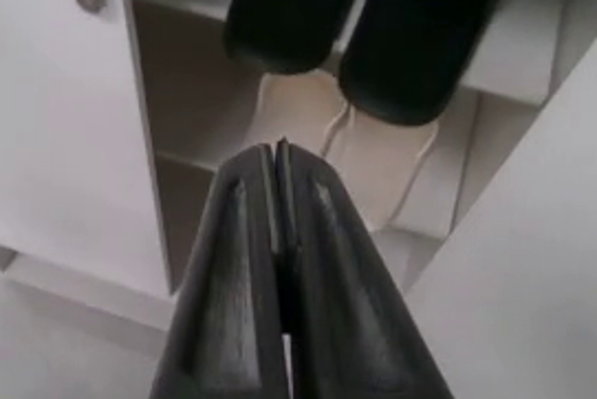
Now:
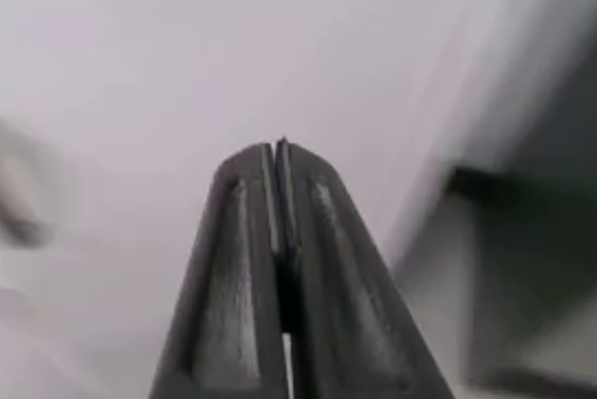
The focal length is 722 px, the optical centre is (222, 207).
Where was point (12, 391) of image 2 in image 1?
[45, 392]
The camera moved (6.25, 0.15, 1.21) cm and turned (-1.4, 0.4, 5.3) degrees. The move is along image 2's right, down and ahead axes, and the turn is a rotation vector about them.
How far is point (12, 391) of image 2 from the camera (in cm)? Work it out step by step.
In image 1: (45, 392)
Lens distortion: small
With the camera's turn undone = (45, 392) rotated by (1.4, -0.4, -5.3) degrees = (58, 389)
Disparity in x = 58 - 12 = 46 px
Pixels from centre = 58 - 222 = -164 px
Depth = (focal length * move right - pixels from centre * move ahead) / disparity = (722 * 6.25 - (-164) * 1.21) / 46 = (4512.5 - (-198.44)) / 46 = 4710.94 / 46 = 102.4 cm
